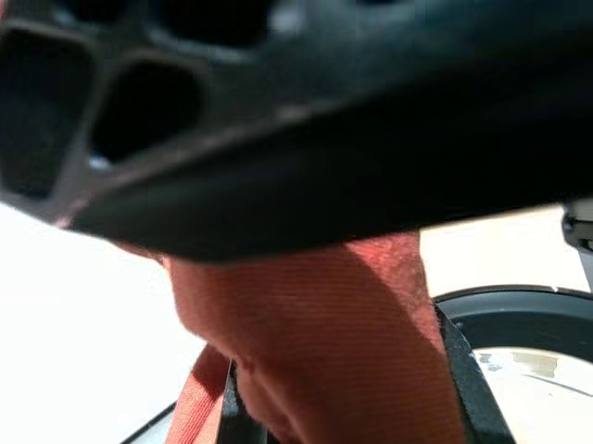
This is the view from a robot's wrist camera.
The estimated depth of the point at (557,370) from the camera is 0.36m.
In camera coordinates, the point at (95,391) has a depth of 1.48m.
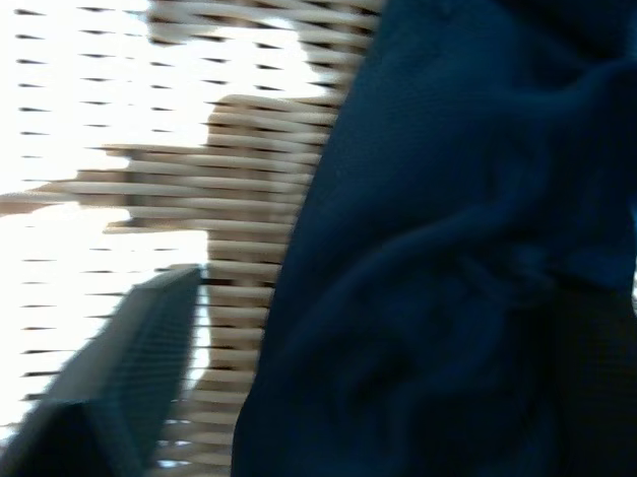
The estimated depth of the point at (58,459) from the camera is 0.05m.
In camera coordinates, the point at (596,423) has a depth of 0.07m.
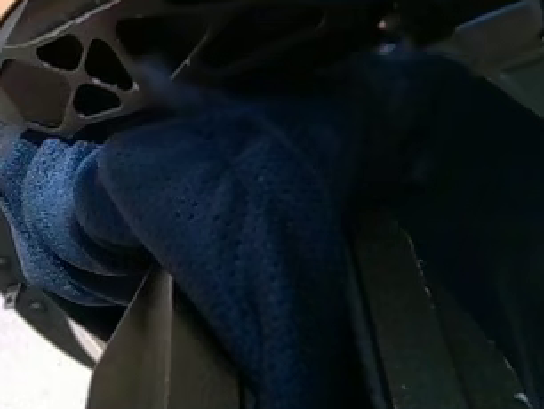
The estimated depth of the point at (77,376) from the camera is 1.00m.
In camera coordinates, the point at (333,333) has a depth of 0.09m.
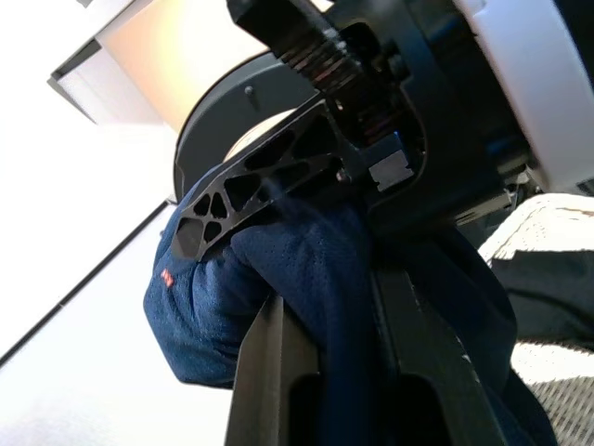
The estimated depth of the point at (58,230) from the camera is 1.50m.
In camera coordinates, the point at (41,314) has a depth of 1.54m.
